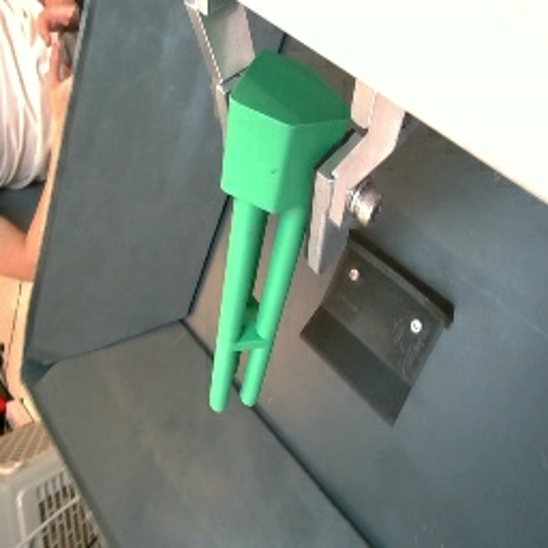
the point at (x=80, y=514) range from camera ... 88.5 centimetres
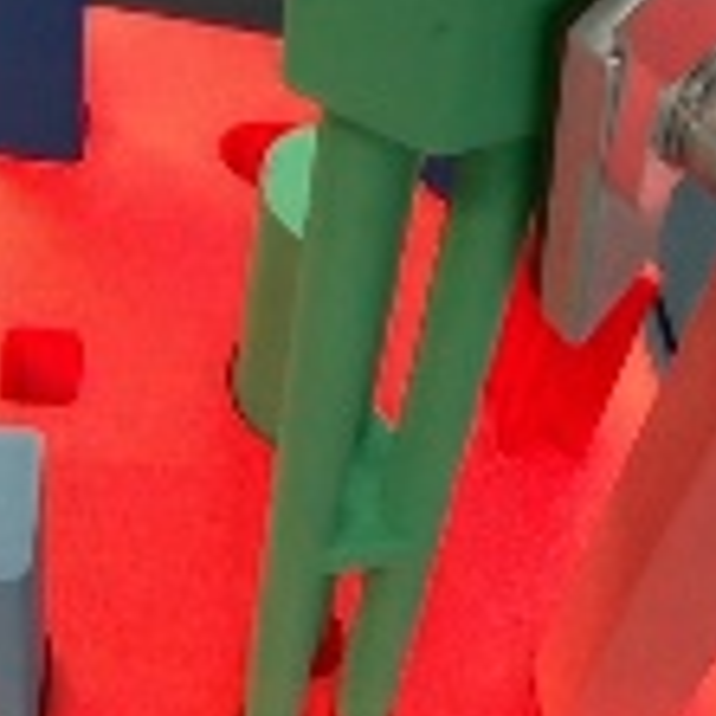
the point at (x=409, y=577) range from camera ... 18.8 centimetres
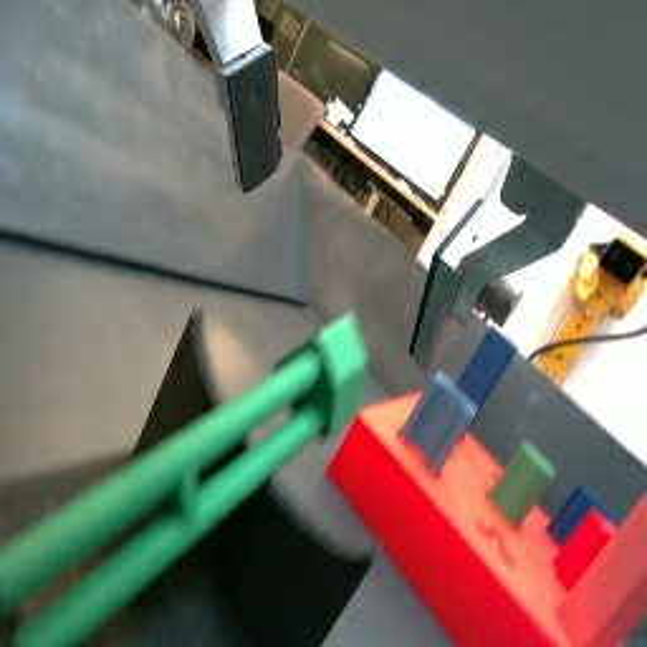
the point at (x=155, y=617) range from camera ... 15.6 centimetres
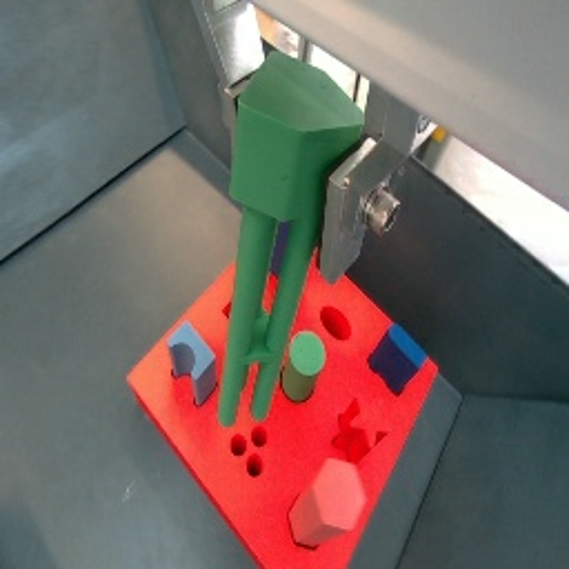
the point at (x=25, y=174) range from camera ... 42.2 centimetres
